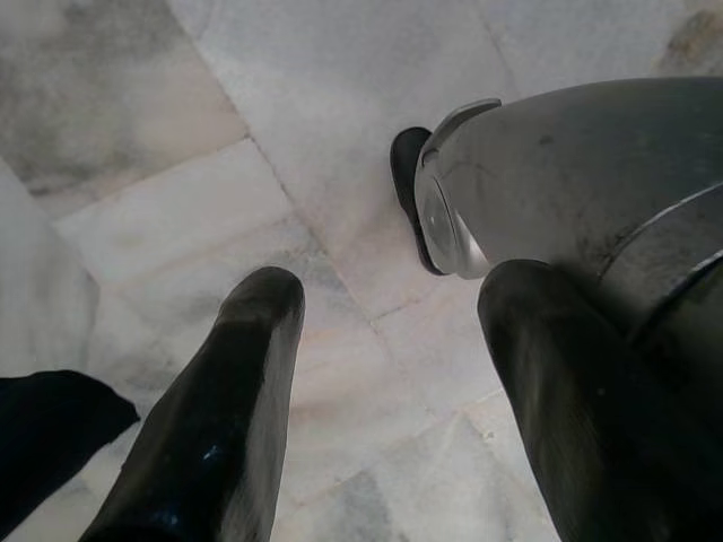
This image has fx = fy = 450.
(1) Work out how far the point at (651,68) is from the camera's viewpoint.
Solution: Roughly 53.9 cm.
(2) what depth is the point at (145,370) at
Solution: Roughly 68.5 cm.
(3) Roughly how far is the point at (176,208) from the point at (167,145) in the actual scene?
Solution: Roughly 8.1 cm.
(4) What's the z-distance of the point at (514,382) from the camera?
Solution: Roughly 8.5 cm.
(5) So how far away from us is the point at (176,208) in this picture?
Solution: Roughly 60.6 cm.
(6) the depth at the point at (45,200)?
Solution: Roughly 62.1 cm.
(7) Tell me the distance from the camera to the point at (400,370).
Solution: Roughly 65.0 cm.
